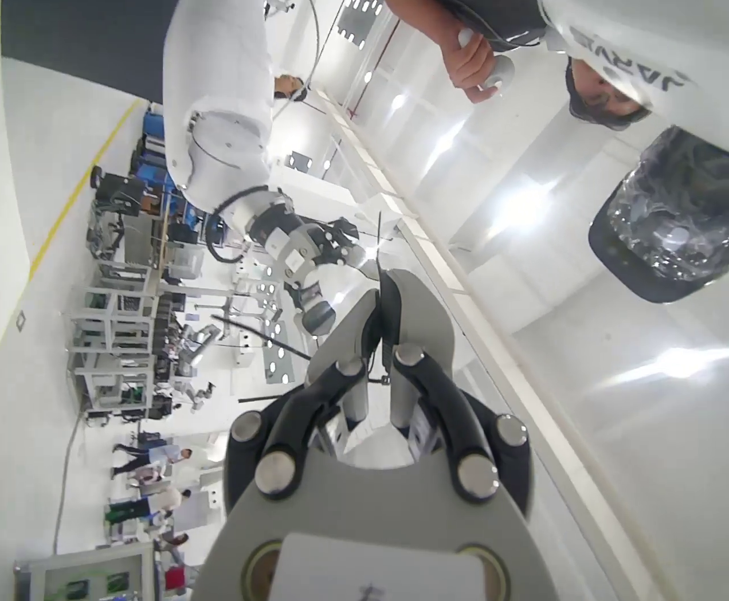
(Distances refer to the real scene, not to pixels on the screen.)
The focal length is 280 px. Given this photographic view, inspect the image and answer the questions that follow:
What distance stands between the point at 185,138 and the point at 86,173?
3.816 m

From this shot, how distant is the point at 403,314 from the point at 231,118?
32.1 centimetres

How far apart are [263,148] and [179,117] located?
0.090 metres

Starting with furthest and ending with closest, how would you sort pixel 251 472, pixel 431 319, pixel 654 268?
pixel 654 268
pixel 431 319
pixel 251 472

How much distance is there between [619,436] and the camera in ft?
7.014

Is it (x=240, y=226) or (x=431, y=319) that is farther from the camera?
(x=240, y=226)

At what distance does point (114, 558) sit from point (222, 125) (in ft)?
11.118

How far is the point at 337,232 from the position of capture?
30.1cm

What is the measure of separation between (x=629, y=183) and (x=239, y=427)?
0.424 m

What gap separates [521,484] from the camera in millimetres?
60

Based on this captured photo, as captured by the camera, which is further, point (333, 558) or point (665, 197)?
point (665, 197)

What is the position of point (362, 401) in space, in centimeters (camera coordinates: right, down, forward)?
(0.0, 3.3, 9.1)

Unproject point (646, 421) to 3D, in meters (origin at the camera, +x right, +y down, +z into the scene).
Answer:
(2.214, 0.959, 1.983)

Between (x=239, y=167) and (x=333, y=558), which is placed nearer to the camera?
(x=333, y=558)

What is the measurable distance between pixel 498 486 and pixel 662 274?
0.416 m

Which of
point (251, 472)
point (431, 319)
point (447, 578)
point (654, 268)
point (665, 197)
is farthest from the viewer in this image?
point (654, 268)

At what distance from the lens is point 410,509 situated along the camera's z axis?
56 millimetres

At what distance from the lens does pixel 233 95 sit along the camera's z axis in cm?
26.5

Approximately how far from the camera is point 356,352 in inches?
3.73

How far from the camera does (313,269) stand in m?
0.311

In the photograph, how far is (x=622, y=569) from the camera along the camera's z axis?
164.0 centimetres

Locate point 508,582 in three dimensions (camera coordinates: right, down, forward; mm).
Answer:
(26, 51, 46)

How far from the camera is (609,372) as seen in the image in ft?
7.149
